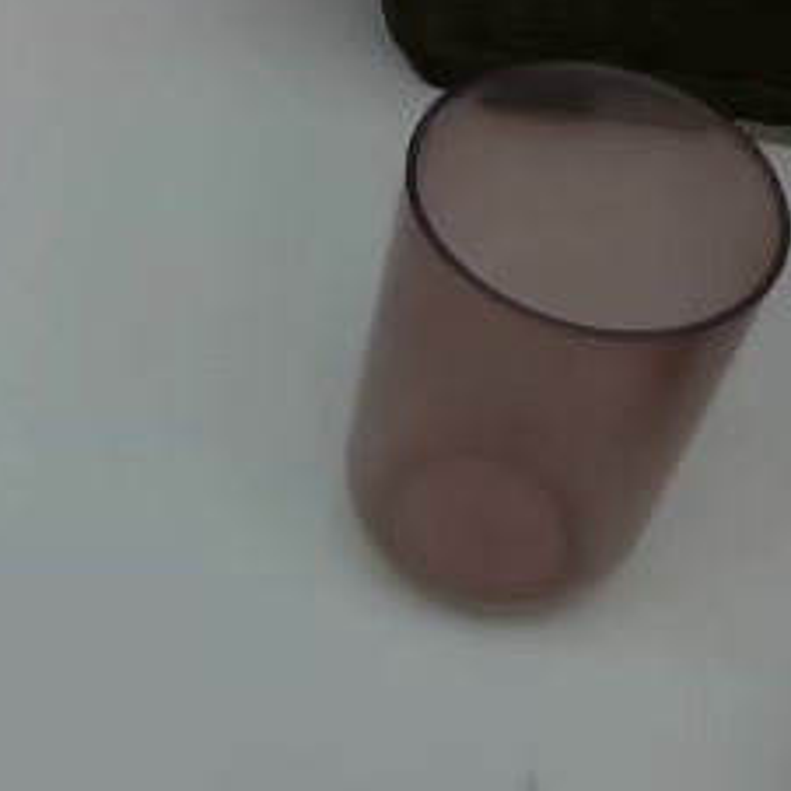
Input: Sanity check: how long is the mauve cup @ 589,246 really?
Output: approx. 11 cm
Input: the mauve cup @ 589,246 how wide
Output: approx. 6 cm
